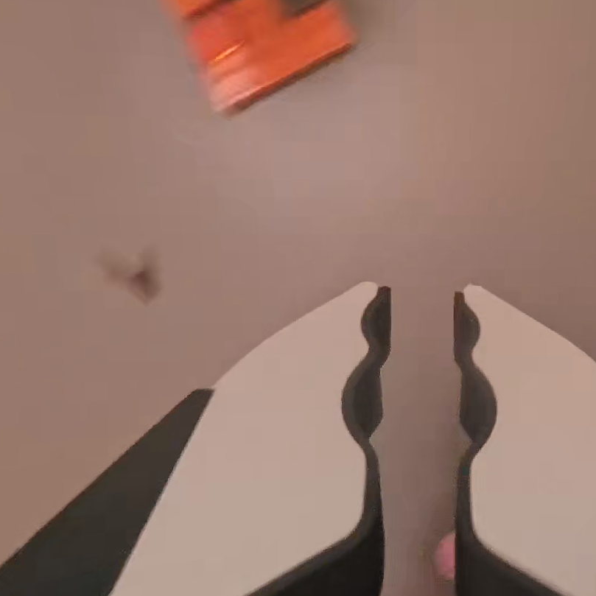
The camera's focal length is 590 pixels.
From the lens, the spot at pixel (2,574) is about 7 cm away.
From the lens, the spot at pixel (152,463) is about 9 cm away.
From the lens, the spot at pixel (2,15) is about 25 cm away.
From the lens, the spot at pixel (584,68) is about 18 cm away.
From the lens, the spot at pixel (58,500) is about 22 cm away.
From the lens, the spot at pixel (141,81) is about 23 cm away.
